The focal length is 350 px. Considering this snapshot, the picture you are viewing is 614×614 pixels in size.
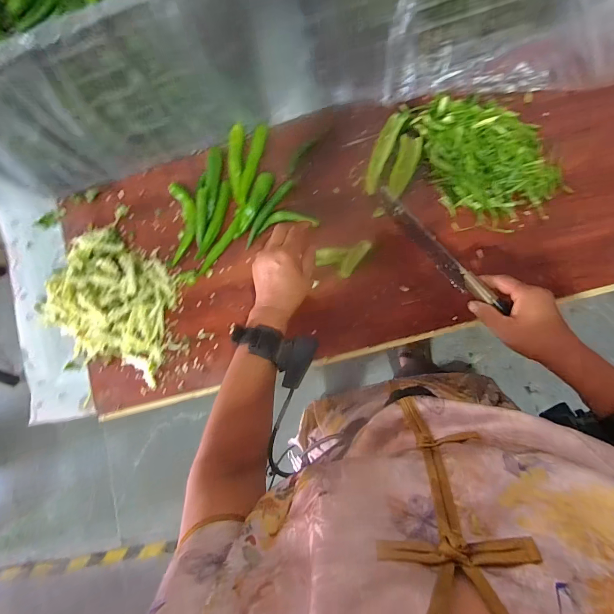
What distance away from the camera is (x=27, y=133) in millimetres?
472

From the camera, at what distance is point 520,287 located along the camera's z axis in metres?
0.405

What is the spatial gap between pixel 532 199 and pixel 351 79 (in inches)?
12.72

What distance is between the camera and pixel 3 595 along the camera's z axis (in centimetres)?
129.9

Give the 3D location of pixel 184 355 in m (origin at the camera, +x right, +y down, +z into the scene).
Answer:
(-0.200, 0.079, 0.575)

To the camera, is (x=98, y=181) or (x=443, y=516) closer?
(x=443, y=516)

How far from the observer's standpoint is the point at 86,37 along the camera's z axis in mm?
372

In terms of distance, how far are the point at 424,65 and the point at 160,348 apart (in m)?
0.599

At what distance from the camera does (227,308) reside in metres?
0.575

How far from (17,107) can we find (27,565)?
1640 mm

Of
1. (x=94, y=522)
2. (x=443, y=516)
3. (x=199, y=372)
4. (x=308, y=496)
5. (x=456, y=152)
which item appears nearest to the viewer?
(x=443, y=516)

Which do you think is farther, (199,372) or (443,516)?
(199,372)

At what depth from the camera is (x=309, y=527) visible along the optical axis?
0.241m

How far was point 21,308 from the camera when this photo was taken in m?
0.609

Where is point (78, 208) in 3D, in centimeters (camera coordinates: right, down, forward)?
(-40.9, -17.6, 62.9)

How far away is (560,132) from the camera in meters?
0.549

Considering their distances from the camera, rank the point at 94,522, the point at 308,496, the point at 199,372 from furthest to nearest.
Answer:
1. the point at 94,522
2. the point at 199,372
3. the point at 308,496

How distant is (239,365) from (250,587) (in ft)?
0.721

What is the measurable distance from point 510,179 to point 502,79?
0.535 feet

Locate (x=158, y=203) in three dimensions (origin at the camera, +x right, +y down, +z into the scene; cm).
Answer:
(-25.5, -17.8, 60.4)

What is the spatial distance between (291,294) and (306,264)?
53 mm

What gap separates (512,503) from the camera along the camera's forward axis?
8.57 inches

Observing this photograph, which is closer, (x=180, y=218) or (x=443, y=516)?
(x=443, y=516)
